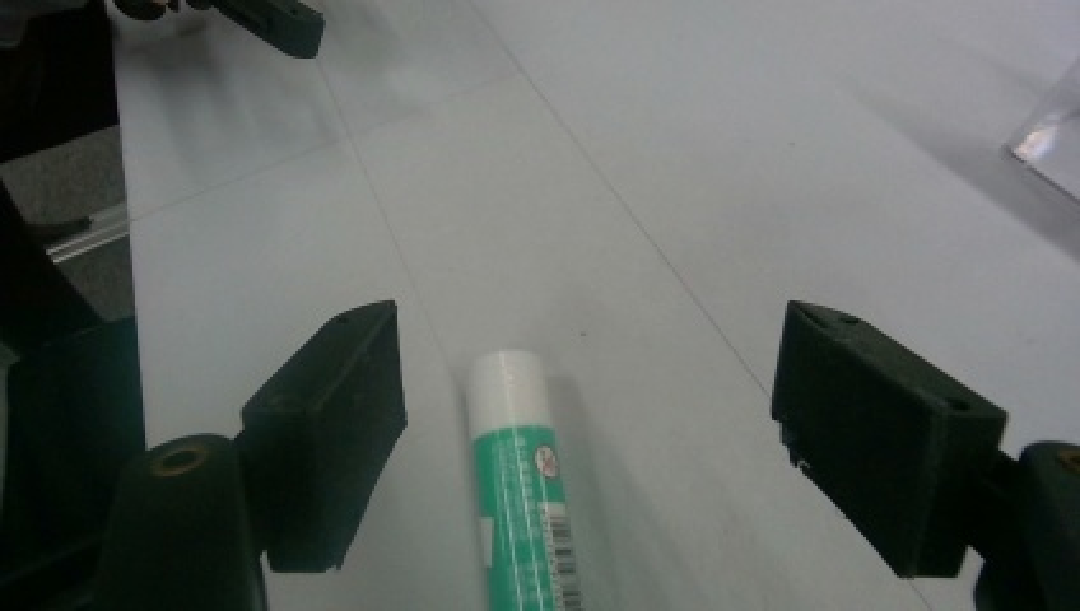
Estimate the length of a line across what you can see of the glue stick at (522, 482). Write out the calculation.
Actual span ≈ 2.3 cm
Endpoints: (476, 488), (560, 478)
Span in pixels = √((560 - 476)² + (488 - 478)²) = 85 px
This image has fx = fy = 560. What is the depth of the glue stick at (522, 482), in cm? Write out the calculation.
Depth = focal length · actual span / span in pixels = 560 · 2.3 / 85 = 15.2 cm
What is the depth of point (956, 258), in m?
0.204
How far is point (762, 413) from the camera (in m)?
0.181
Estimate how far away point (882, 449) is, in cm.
7.4
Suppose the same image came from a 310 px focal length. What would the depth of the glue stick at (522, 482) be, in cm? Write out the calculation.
Depth = focal length · actual span / span in pixels = 310 · 2.3 / 85 = 8.4 cm
